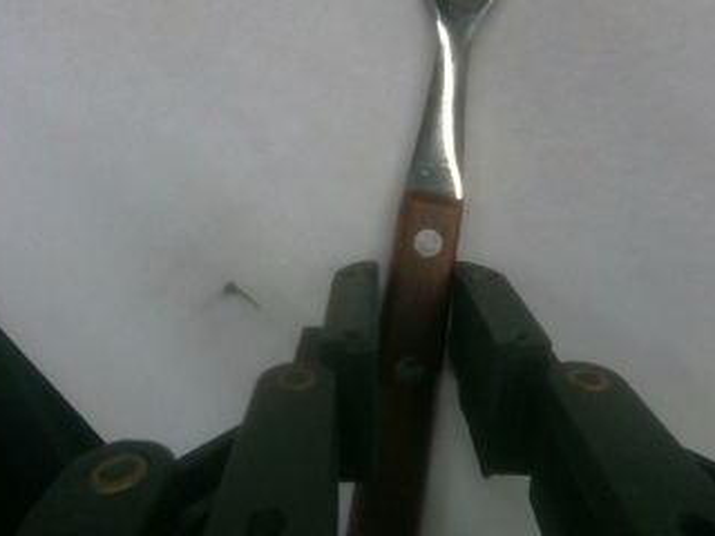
Is the camera closer to the reddish-brown wooden handle at (414,324) than to the point at (546,286)? Yes
Kindly provide the distance between the point at (546,286) and the reddish-brown wooden handle at (414,324). Report lengths in metres. Roughly is fine. Reply in plain English. roughly 0.04 m
For the log: distance between the point at (535,494) and the point at (264,90), in metres? Roughly is fine. Reply in plain English. It comes to 0.10 m.
Which one is closer up, the point at (354,425) or the point at (510,257)? Reply in plain English. The point at (354,425) is in front.
how far the point at (653,146) from the point at (354,425)
Report lengths in metres. Roughly is fine. Reply in plain English. 0.09 m or so.
depth of the point at (535,494)
Report lengths in metres. Roughly is fine. Reply in plain English. Maybe 0.07 m.
Please tell me the depth of the point at (264,90) as seen from the camera. Report lengths in metres. Roughly is fine. Reply in plain English. Estimated at 0.11 m.
Estimate the camera's range to the point at (16,128). Report lengths in metres. Roughly is fine. Reply in plain English. It's about 0.11 m away.
